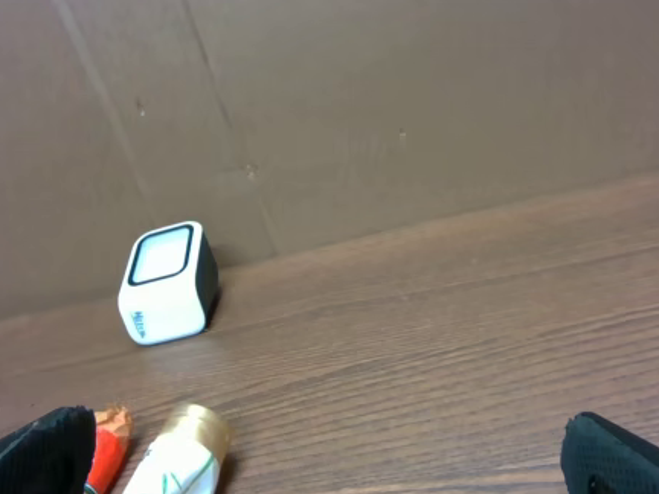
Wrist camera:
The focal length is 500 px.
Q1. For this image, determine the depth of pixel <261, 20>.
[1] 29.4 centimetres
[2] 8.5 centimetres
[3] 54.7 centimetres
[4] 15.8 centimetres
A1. [3] 54.7 centimetres

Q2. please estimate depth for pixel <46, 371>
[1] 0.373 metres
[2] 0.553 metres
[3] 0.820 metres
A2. [2] 0.553 metres

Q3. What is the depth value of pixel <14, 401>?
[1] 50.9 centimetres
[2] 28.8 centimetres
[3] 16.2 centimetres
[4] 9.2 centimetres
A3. [1] 50.9 centimetres

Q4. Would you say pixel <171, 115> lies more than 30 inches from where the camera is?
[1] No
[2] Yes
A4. [1] No

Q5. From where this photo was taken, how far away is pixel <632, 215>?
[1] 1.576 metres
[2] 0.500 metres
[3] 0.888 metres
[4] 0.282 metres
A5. [2] 0.500 metres

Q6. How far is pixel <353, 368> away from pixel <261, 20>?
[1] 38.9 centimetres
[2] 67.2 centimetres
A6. [1] 38.9 centimetres

